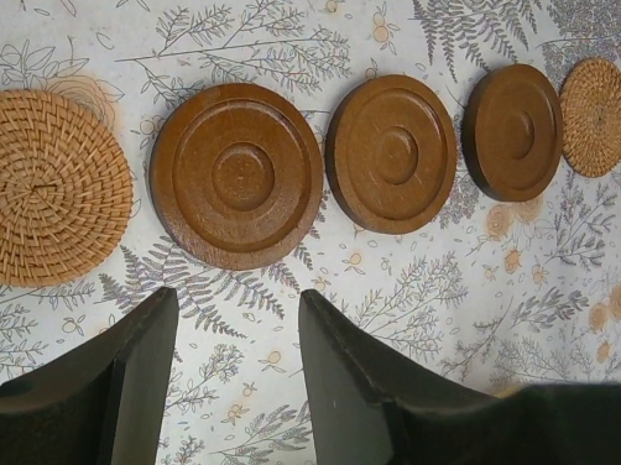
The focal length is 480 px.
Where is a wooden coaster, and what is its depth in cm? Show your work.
Pixel: (235, 171)
Opposite edges: (236, 84), (236, 268)
Apparent size = 268 - 84 = 184 px
Real size ≈ 10.6 cm
Depth = focal length * real size / apparent size = 480 * 10.6 / 184 = 27.7 cm
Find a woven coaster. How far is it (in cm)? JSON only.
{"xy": [26, 183], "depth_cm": 23.7}
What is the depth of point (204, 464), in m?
0.297
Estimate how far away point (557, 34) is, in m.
0.408
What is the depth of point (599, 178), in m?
0.448
